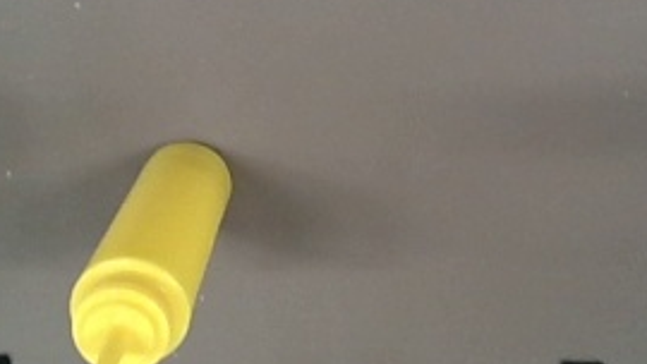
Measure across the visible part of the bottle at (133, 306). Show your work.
Actual span ≈ 4.8 cm
Edge pixels: (70, 297), (191, 316)
Span in pixels = √((191 - 70)² + (316 - 297)²) = 122 px
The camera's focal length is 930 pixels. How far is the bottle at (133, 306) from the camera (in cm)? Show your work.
Distance from the camera = focal length × actual span / span in pixels = 930 × 4.8 / 122 = 36.6 cm
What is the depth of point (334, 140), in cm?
49.2
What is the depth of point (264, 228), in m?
0.506
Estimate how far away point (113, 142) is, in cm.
49.3
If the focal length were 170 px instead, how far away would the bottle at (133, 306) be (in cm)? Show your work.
Distance from the camera = focal length × actual span / span in pixels = 170 × 4.8 / 122 = 6.7 cm
